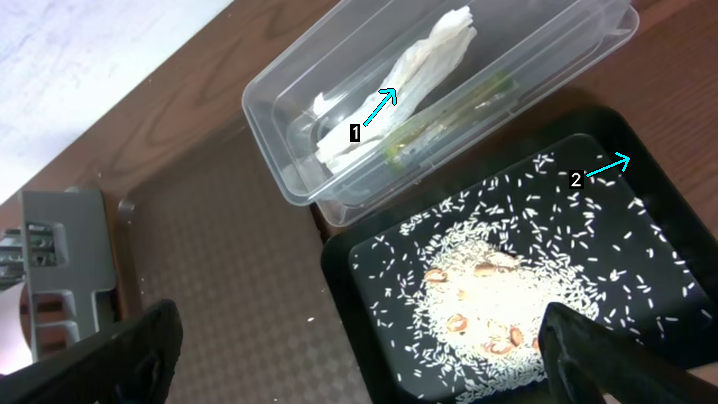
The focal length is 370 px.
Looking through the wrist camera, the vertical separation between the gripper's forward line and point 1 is 2.1 cm up.
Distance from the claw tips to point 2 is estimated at 28.3 cm.
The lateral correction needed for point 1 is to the right.
